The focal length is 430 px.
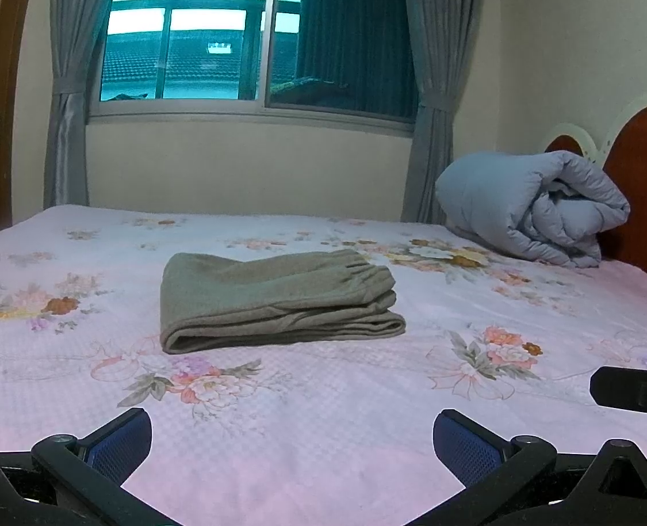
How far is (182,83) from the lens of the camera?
1.890m

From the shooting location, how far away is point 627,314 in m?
0.750

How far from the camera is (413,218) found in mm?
2075

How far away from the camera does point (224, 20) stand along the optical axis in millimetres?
1864

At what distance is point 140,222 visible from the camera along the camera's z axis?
1254mm

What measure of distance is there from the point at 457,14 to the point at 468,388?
2.110 m

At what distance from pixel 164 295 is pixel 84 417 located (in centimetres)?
23.0

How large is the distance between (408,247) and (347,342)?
0.685 m

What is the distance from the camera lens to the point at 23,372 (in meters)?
0.332

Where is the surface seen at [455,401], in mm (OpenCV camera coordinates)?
(129, 130, 388)

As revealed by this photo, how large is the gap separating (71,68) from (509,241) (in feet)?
6.127

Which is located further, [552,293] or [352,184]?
[352,184]

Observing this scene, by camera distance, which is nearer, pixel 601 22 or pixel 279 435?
pixel 279 435

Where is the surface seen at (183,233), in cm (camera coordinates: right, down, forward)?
(-34.9, -7.9, 104.8)

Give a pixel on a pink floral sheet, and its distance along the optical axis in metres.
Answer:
(7, 372), 0.326 metres

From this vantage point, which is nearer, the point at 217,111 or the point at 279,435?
the point at 279,435

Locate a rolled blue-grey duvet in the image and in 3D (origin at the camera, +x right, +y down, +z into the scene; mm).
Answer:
(533,208), at (598, -168, 1126)

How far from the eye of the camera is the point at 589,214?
3.683 feet

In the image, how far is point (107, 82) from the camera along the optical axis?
1.808 metres
